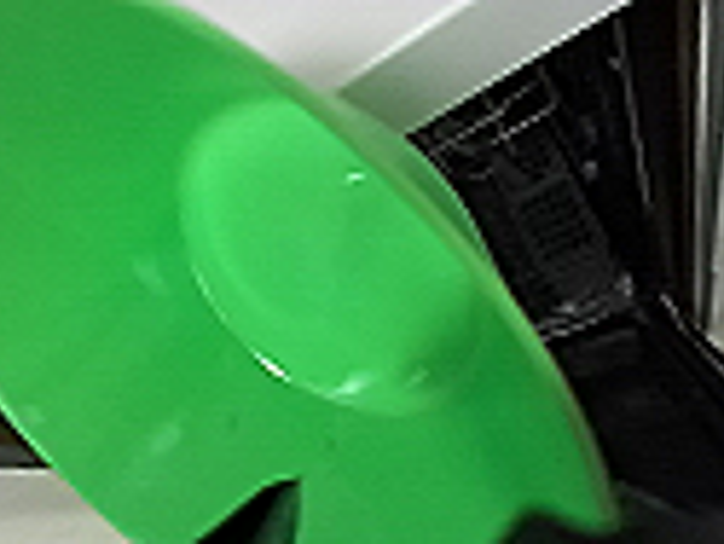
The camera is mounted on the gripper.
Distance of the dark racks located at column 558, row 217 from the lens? The camera is 61.8 centimeters from the dark racks located at column 558, row 217.
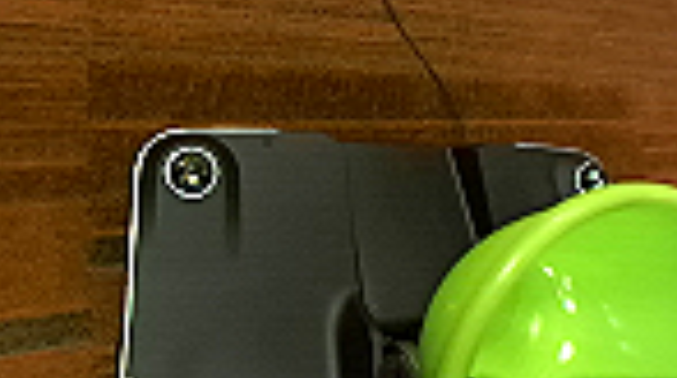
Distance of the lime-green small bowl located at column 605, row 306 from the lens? The camera is 12.9 centimeters from the lime-green small bowl located at column 605, row 306.
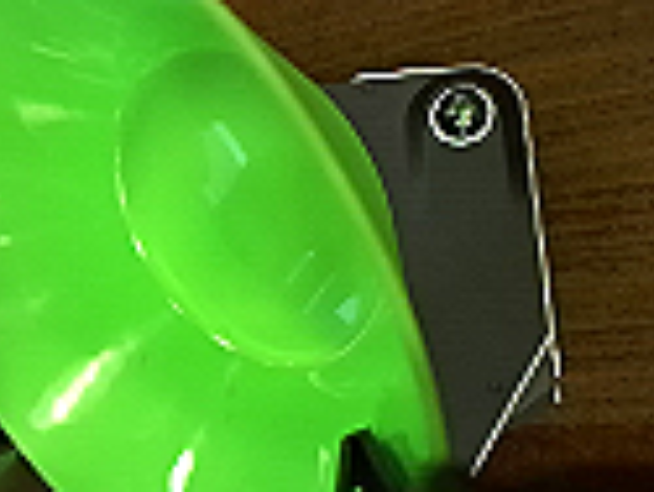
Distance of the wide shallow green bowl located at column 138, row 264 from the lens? The camera is 18.7 centimeters from the wide shallow green bowl located at column 138, row 264.
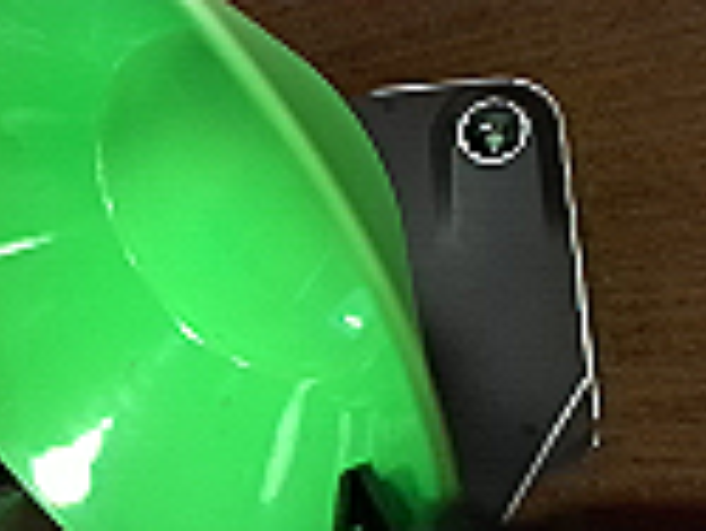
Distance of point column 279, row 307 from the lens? The camera is 17.2 centimeters from point column 279, row 307.
